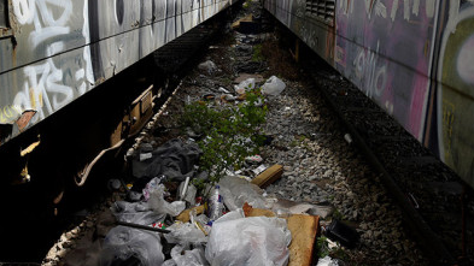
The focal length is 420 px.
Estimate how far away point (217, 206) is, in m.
3.230
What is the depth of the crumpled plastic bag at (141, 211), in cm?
316.4
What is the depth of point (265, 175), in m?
3.869
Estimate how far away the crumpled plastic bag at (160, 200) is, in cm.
331.1
